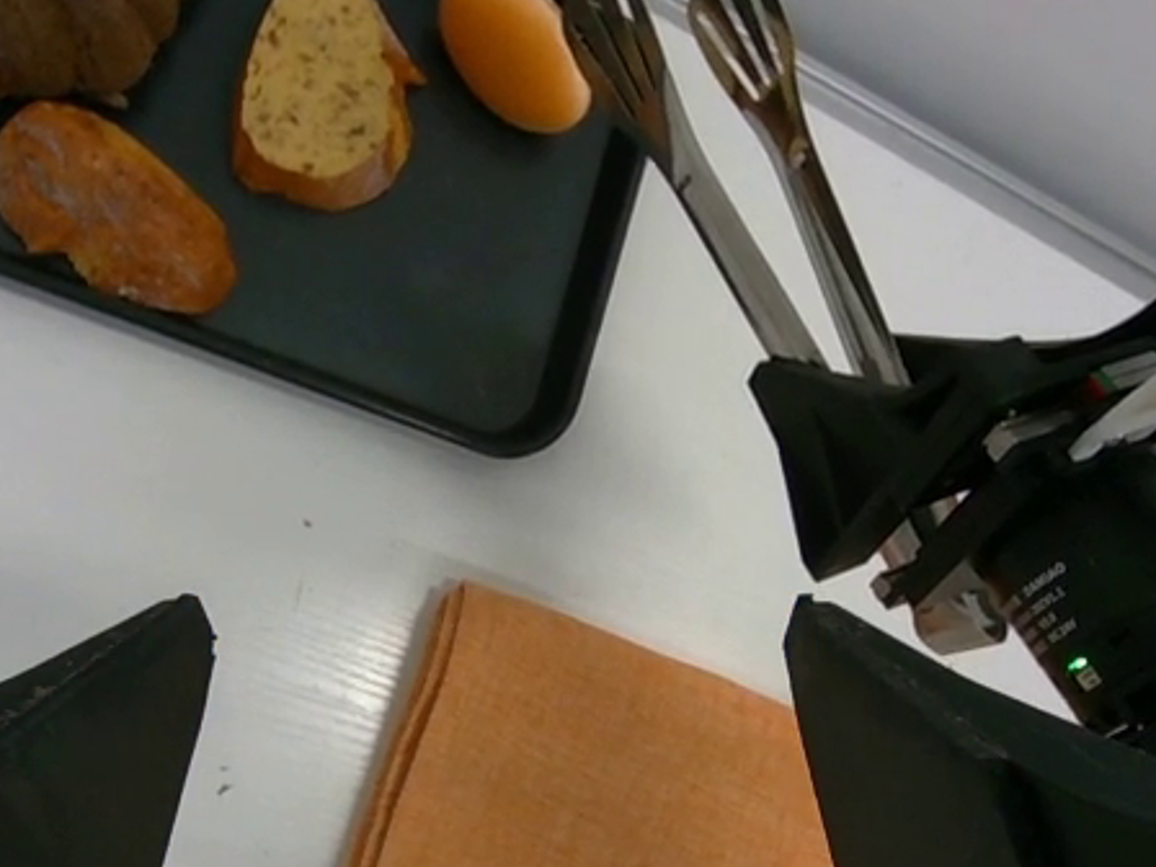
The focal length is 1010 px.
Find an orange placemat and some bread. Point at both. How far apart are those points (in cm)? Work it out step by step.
Orange placemat: pixel (587, 790), depth ≈ 45.8 cm
Bread: pixel (321, 119), depth ≈ 44.4 cm
Gap in the image plane ≈ 32.2 cm
Depth gap = 45.8 − 44.4 = 1.4 cm
Straight-line distance = √(gap in the image plane² + depth gap²) = √(32.2² + 1.4²) = 32.2 cm
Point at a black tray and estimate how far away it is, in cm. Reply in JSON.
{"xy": [442, 305], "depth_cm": 47.9}
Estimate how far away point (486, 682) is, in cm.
43.5
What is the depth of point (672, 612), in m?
0.502
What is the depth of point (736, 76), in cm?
35.5
